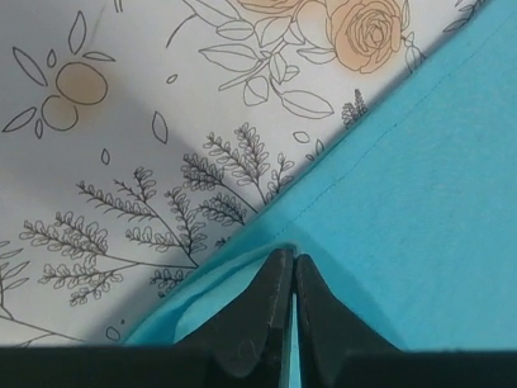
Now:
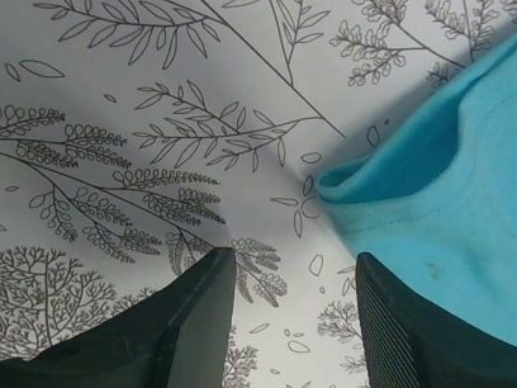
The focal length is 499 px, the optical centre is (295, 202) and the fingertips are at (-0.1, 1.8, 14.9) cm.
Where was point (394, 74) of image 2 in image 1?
[115, 288]
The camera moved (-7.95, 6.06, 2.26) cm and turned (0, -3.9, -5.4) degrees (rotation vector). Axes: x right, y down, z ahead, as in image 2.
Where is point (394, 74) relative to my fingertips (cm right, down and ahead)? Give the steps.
In image 1: (115, 288)
Lens distortion: small
Without the rotation = (115, 288) rotated by (0, 3.9, 5.4) degrees = (145, 271)
Shift in x = 145 - 394 = -249 px
Pixels from centre = 145 - 295 = -150 px
Depth = (focal length × move right - pixels from centre × move ahead) / shift = (499 × (-7.95) - (-150) × 2.26) / (-249) = (-3967.05 - (-339)) / (-249) = -3628.05 / (-249) = 14.6 cm
Right of the camera = (x - centre x) × depth / focal length = (394 - 295) × 14.6 / 499 = 2.9 cm
Down from the camera = (y - centre y) × depth / focal length = (74 - 202) × 14.6 / 499 = -3.7 cm
From the fingertips = (right, down, depth) - fingertips = (2.9, -3.7, 14.6) - (-0.1, 1.8, 14.9) = (3.0, -5.5, -0.3) cm
Between the fingers? no
